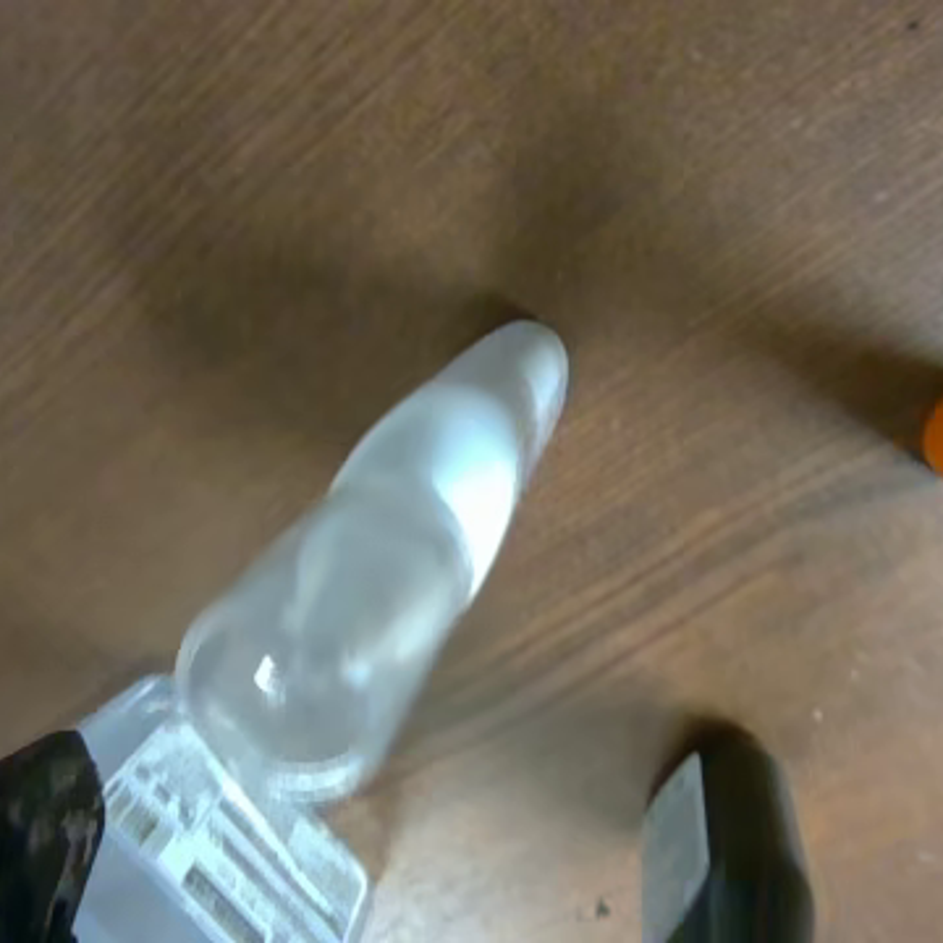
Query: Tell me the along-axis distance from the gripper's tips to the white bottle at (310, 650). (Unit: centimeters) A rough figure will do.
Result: 2 cm
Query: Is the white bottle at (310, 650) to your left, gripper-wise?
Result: Yes
